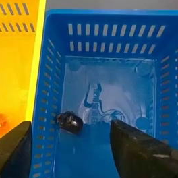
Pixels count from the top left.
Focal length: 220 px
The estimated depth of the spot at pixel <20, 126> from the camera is 3.7 in.
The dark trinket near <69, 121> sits 7.5 in from the camera.
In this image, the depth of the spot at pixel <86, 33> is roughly 7.4 in.
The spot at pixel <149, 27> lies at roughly 7.1 in from the camera.
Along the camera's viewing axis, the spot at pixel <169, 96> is 7.5 in out.
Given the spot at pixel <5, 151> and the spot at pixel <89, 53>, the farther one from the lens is the spot at pixel <89, 53>.
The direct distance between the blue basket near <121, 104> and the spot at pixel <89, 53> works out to 2.2 in.
